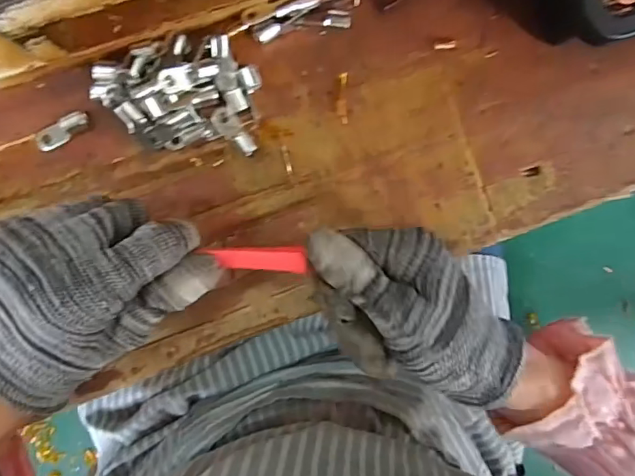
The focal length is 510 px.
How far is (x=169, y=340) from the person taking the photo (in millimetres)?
304

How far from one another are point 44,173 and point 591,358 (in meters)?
0.32

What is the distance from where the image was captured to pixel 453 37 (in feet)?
1.01

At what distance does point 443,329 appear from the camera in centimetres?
22.7

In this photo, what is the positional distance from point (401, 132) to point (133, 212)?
0.17m

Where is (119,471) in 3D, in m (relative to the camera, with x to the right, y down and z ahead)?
(-0.163, 0.192, 0.406)

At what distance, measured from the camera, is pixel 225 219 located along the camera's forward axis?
304 mm

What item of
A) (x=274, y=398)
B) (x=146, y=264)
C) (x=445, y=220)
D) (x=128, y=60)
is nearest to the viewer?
(x=146, y=264)

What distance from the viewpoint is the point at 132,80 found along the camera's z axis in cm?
28.2

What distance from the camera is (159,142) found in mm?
292

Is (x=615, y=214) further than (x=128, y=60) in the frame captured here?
Yes

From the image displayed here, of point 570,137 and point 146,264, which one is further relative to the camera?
point 570,137

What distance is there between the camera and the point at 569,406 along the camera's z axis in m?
0.25

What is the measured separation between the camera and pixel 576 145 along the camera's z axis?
0.32 metres

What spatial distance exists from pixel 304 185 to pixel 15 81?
0.565 feet

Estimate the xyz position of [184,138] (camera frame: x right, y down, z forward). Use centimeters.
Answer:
(-7.8, -5.8, 29.5)

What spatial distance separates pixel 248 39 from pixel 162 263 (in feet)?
0.50

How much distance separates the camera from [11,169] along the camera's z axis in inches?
11.57

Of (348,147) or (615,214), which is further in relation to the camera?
(615,214)

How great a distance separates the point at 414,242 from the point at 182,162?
0.15 meters

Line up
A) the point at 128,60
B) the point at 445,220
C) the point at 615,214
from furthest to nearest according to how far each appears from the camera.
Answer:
the point at 615,214 > the point at 445,220 > the point at 128,60

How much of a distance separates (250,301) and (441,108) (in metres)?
0.16

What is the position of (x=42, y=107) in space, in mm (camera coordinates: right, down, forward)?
(-160, -76, 292)
